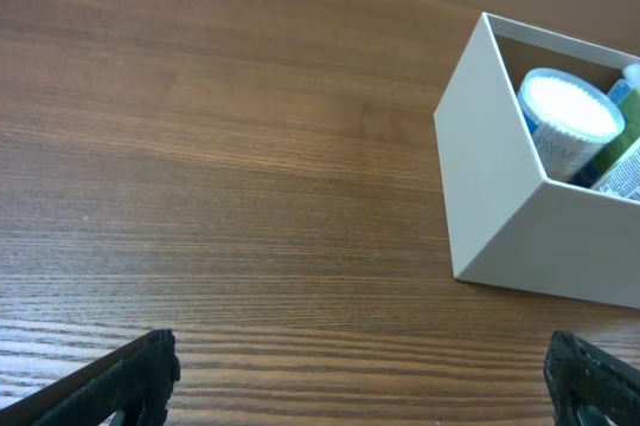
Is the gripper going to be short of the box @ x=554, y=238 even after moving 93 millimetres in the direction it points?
Yes.
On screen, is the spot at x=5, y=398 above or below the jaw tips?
Below.
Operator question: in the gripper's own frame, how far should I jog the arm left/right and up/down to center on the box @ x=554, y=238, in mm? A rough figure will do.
right by 108, then down by 36
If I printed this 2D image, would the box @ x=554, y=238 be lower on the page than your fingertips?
No.
